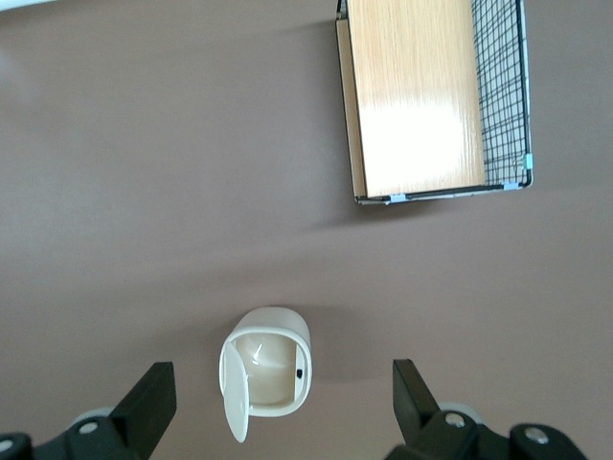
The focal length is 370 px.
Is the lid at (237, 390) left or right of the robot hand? Left.
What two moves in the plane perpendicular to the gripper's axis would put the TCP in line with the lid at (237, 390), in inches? 3.8in to the left; 8.7in down.
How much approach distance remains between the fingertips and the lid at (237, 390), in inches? 13.6in.
